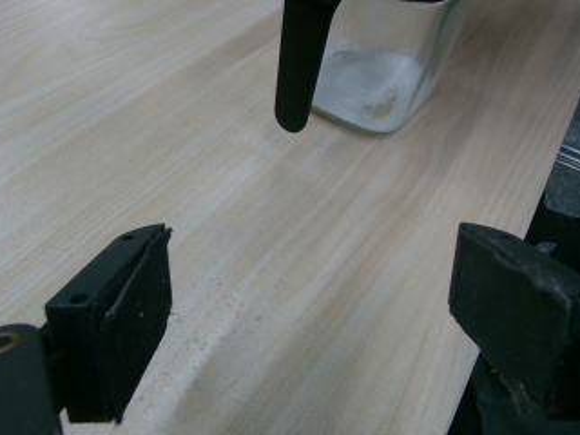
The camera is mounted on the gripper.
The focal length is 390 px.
Which has the lower depth value, the surface at (75, 338) or the surface at (287, 312)?

The surface at (75, 338).

What's the range from the camera to the surface at (568, 359)? (in meters)

About 0.066 m.

From this vantage point, how far off is the surface at (55, 367)? (in meters)

About 0.061 m.

How far apart are the surface at (568, 359) and the surface at (287, 312) in real space, point to point? (in meters)

About 0.087 m.

Could you estimate how much farther the surface at (236, 66) is from the camera than the surface at (303, 370)? (in meters)

About 0.097 m.

How far into the scene is the surface at (234, 328), counting from the camera? (in meters)

About 0.133 m.

How far are the surface at (55, 367) and the surface at (236, 66) from each other? (in meters)

About 0.197 m.

So how far is the surface at (75, 338) from the surface at (234, 328)? (in meters)

About 0.076 m.

